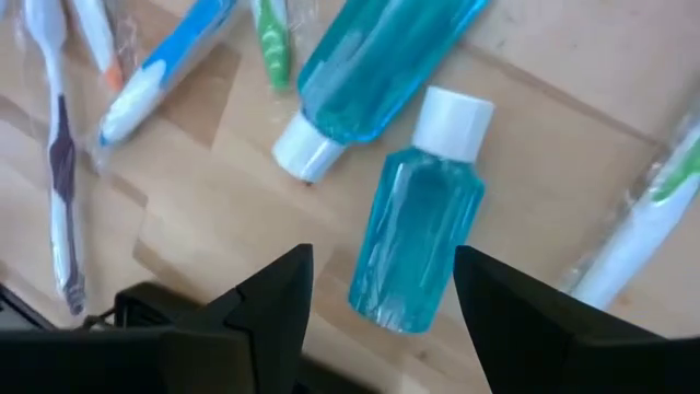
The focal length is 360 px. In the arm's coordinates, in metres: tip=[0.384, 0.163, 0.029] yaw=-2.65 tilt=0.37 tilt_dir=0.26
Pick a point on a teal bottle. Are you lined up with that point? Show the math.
Teal bottle: pixel (417, 236)
Spot straight below the gripper: (396, 240)
Error right in the image ≈ 0.007 m
Error up in the image ≈ 0.002 m
Image right, in the arm's axes = (cos(yaw), sin(yaw)) = (cos(-2.65), sin(-2.65)) = (-0.882, -0.472)
Image up, in the arm's axes = (-sin(yaw), cos(yaw)) = (0.472, -0.882)
Move = error right × image right + error up × image up = 0.007 × (-0.882, -0.472) + 0.002 × (0.472, -0.882) = (-0.005, -0.005) m
New position = tip + move = (0.384, 0.163) + (-0.005, -0.005) = (0.379, 0.158) m
Distance to move = √((-0.005)² + (-0.005)²) = 0.007 m
Lined up (within 0.02 m)? 0.007 < 0.02, so yes
